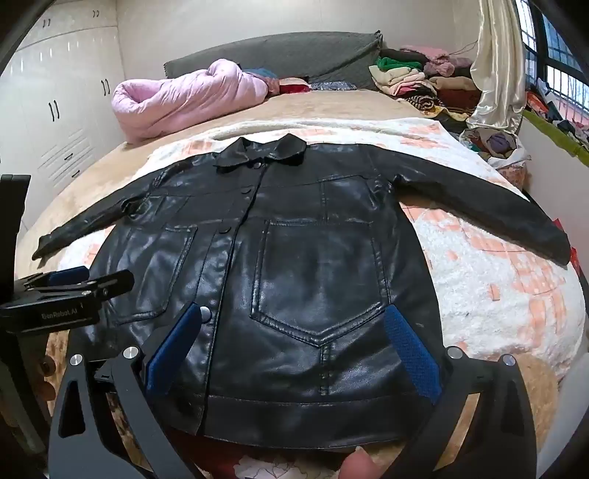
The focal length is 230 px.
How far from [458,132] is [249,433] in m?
1.954

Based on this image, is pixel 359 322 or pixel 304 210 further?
pixel 304 210

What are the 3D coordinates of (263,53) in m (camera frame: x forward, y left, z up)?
(1.521, 0.270, 1.721)

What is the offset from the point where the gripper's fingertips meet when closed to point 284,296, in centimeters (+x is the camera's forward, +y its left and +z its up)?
(7.7, 0.9, -1.4)

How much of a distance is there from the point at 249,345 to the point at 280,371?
0.035 metres

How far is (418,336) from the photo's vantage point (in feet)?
0.250

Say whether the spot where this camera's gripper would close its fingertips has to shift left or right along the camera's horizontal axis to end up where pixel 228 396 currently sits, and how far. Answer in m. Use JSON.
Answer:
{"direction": "left", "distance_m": 0.051}

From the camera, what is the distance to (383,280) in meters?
0.205

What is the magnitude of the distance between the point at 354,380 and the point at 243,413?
8.7 cm

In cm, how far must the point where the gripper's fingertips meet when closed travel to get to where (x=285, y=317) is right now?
6.8

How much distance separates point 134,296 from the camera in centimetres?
21.1

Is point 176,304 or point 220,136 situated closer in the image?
point 176,304

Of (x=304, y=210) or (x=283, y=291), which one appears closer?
(x=283, y=291)

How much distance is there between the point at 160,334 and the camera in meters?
0.078

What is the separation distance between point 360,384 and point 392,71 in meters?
1.868

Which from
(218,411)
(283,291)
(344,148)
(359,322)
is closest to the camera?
(218,411)

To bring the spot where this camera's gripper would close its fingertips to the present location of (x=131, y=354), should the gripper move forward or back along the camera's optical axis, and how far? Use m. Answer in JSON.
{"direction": "back", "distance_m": 0.069}

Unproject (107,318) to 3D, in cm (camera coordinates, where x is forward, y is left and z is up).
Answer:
(18.8, 22.0, -9.2)

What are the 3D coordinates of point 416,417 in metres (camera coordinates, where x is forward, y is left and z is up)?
(0.110, -0.092, -0.131)

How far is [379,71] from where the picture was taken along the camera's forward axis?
1379 millimetres

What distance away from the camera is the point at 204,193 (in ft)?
1.198

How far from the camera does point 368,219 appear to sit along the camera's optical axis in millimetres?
269

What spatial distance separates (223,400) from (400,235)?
0.241 m

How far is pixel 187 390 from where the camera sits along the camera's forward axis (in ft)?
0.458

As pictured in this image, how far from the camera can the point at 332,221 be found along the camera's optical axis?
271 mm

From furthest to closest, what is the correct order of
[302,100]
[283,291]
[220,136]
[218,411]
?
[302,100], [220,136], [283,291], [218,411]

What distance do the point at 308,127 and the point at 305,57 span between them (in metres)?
1.584
